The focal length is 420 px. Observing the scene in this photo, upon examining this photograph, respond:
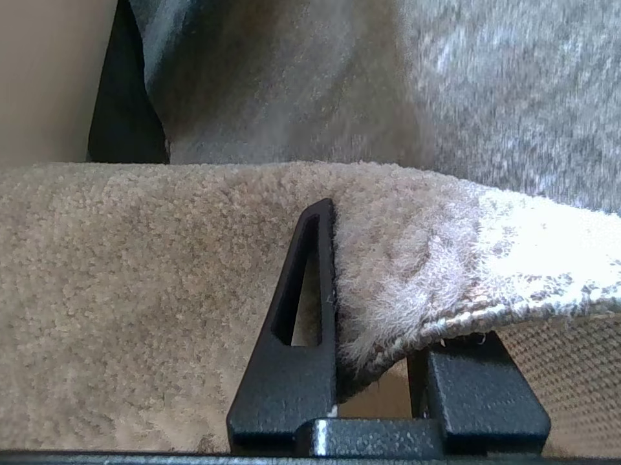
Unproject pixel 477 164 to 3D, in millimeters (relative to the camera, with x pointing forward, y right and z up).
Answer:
(235, 96, 39)

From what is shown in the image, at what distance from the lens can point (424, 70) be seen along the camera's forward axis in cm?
25.7

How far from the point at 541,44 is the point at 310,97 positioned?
197mm

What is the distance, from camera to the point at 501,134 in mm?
220

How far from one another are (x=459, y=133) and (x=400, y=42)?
7.8cm

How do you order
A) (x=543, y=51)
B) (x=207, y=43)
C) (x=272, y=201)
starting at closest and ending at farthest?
(x=272, y=201), (x=543, y=51), (x=207, y=43)

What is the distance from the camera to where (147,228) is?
6.59 inches

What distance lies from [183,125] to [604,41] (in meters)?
0.526

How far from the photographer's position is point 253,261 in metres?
0.154

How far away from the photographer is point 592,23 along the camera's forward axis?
0.179 meters

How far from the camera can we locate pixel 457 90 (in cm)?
23.9

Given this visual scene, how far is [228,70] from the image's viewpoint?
0.467 metres

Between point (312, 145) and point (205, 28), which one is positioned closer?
point (312, 145)

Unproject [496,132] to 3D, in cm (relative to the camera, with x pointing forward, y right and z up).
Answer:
(22.3, 10.2, 5.5)

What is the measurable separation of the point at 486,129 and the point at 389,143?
7.5 centimetres

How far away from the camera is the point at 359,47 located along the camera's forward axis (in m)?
0.300

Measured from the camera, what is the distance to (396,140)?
284 millimetres

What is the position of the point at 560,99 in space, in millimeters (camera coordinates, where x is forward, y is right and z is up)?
(193, 121, 65)

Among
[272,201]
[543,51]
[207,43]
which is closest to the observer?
[272,201]

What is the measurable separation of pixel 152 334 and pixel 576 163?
205mm

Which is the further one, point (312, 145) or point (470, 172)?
point (312, 145)

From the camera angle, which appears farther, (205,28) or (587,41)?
(205,28)

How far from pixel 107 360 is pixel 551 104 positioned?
0.233m
